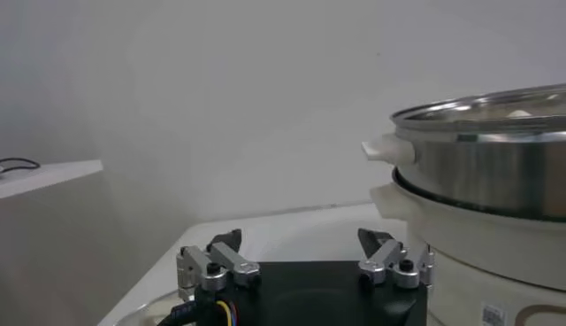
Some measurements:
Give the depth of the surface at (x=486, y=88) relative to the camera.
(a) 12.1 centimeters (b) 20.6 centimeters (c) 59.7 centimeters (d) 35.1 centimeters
(c) 59.7 centimeters
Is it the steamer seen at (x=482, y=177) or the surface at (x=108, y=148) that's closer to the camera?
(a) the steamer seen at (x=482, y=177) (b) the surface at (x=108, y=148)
(a) the steamer seen at (x=482, y=177)
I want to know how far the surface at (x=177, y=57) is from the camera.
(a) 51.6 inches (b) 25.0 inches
(b) 25.0 inches
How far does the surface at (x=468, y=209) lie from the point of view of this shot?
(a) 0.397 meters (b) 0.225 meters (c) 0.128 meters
(b) 0.225 meters
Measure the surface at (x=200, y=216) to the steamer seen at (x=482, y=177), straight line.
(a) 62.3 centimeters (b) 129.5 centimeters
(a) 62.3 centimeters
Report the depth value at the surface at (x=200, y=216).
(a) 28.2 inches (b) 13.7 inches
(a) 28.2 inches
